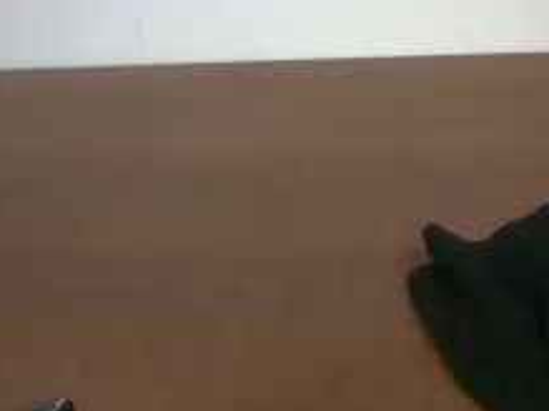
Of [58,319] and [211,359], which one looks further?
[58,319]

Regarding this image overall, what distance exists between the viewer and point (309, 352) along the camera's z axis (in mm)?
379

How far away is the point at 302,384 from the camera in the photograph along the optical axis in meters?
0.36

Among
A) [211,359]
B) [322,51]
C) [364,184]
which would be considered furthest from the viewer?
[322,51]

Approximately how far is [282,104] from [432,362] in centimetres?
29.9

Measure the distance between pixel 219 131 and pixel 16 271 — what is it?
0.17m

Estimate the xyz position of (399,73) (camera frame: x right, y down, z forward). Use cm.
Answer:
(9.6, -10.1, 61.8)

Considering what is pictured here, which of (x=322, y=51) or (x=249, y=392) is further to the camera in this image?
(x=322, y=51)

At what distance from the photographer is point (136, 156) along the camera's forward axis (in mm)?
578

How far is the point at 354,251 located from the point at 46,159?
10.27 inches

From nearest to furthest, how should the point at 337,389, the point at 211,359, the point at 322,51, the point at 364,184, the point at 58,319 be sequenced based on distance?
the point at 337,389 < the point at 211,359 < the point at 58,319 < the point at 364,184 < the point at 322,51

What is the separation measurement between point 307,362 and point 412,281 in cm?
6.5

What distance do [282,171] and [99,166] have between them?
0.424 feet

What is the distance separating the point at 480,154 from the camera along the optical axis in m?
0.49

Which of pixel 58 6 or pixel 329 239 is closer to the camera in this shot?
pixel 329 239

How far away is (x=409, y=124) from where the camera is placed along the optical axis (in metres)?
0.55

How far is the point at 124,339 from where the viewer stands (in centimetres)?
41.7

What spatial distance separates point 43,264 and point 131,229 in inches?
1.90

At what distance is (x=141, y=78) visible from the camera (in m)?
0.69

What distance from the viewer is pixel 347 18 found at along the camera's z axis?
2.100 feet

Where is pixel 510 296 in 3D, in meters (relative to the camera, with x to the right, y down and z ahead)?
(0.105, 0.041, 0.354)

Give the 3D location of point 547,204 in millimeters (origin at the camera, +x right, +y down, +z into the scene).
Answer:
(145, 0, 418)

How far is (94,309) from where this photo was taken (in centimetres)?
44.4
